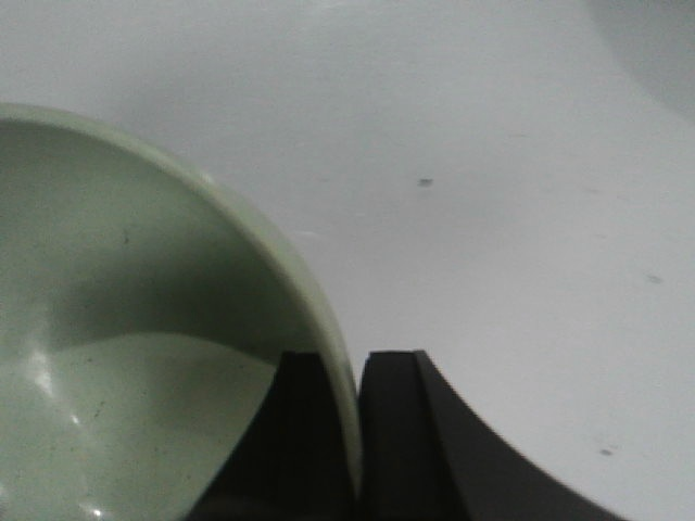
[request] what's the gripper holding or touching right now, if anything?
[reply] its fingers are on either side of the rim of a pale green bowl, though it's hard to tell if they're closed on it.
[request] How far is the green bowl near (131, 359) from me, looking through this camera? Give it in millimeters. Digits only.
[reply] 160
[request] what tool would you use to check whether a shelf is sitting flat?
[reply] a spirit level
[request] How much distance lies between the spot at pixel (151, 104) and the green bowl near (131, 359), point to point? Give it in millimeters. Digits only.
[reply] 152
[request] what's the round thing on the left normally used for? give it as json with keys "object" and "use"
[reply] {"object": "bowl", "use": "holding or serving food"}
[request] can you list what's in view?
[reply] round dish, dark gripper fingers, pale speckled surface, grey curved patch in a corner
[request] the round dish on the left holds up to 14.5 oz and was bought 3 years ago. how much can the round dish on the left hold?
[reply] 14.5 oz
